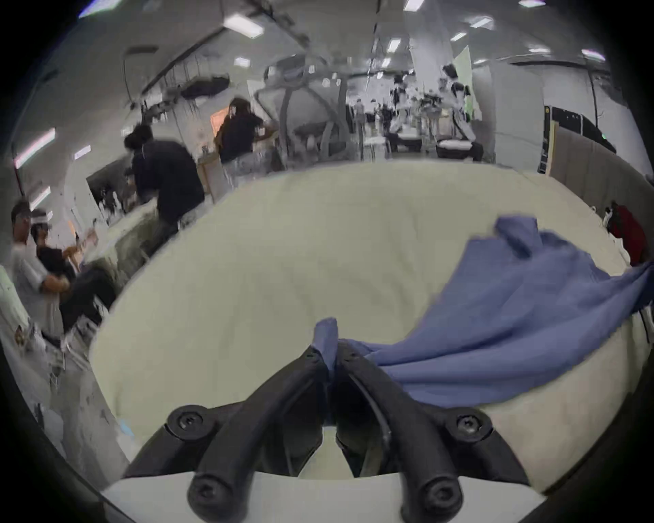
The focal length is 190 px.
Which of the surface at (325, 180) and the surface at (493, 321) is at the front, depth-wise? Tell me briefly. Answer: Closer: the surface at (493, 321)
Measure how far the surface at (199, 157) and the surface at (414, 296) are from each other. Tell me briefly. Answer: ~245.8cm
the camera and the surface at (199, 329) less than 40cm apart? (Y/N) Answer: Y
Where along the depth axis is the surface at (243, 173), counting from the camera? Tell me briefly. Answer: The camera is 127.4cm from the surface at (243, 173).
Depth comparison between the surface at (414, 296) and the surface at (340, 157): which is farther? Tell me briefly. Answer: The surface at (340, 157).
